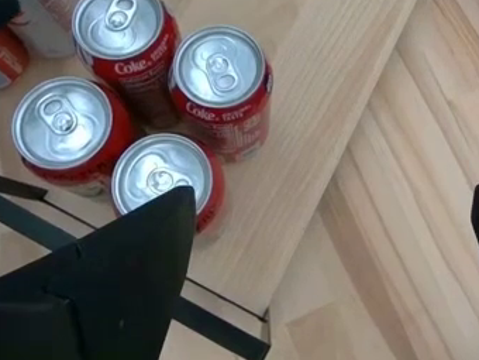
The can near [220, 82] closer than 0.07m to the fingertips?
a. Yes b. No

b

